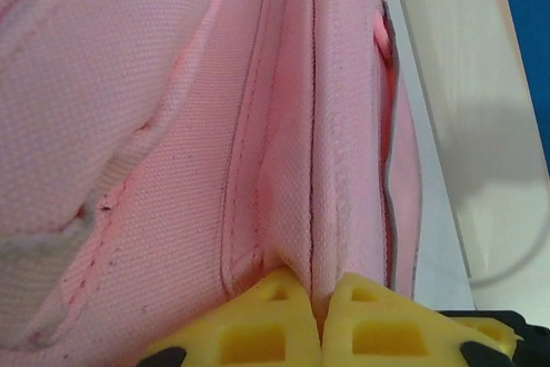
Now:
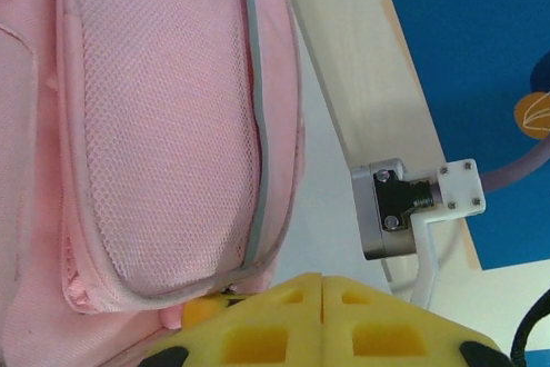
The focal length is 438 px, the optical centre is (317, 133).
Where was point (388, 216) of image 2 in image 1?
moved
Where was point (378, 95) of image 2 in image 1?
[477, 85]
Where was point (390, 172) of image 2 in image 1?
moved
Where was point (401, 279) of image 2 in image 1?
[481, 277]
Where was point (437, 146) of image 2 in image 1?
[537, 144]
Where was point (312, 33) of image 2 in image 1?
[413, 16]
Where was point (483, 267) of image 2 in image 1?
out of view
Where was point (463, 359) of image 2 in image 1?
on the gripper
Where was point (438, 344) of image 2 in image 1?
on the gripper
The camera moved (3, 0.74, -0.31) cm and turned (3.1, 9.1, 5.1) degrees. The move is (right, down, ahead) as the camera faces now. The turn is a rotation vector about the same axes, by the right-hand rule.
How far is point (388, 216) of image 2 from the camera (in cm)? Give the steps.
Match in image 1: it moved, so can't triangulate
Estimated depth ≈ 17.6 cm
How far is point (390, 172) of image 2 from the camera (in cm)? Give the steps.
Match in image 1: it moved, so can't triangulate
Estimated depth ≈ 17.9 cm
